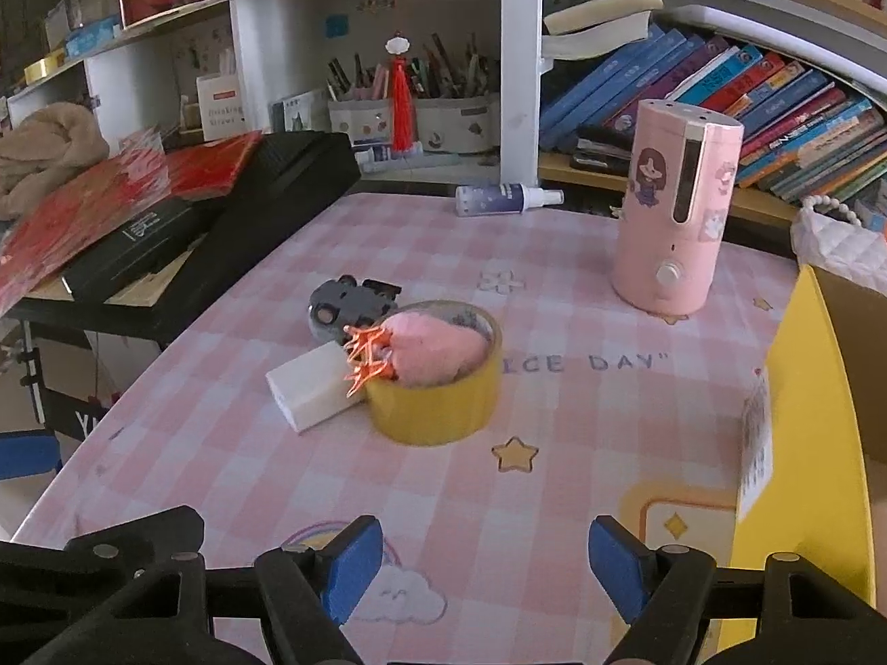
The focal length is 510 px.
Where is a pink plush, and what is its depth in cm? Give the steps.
Position in the image: (434, 351)
Opposite edges: (431, 315), (447, 382)
Span in pixels = sqrt((447 - 431)^2 + (382 - 315)^2) = 69 px
Real span ≈ 3.7 cm
Distance from the camera = focal length * real span / span in pixels = 510 * 3.7 / 69 = 27.3 cm
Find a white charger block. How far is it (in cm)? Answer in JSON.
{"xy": [310, 387], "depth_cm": 28.7}
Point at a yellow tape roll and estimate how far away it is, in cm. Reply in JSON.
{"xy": [427, 415], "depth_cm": 27.2}
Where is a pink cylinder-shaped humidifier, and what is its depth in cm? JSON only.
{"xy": [683, 167], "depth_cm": 30.1}
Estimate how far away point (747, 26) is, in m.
0.37
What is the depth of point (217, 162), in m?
0.53
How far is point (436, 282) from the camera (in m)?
0.42
